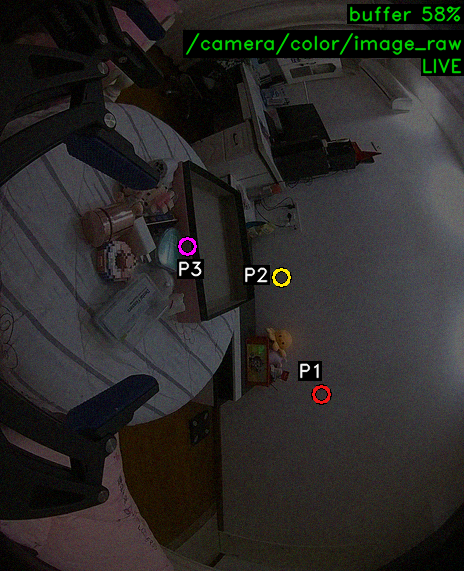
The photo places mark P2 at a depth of 1.5 metres.
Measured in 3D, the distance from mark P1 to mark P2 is 0.9 metres.
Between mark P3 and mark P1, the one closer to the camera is mark P3.
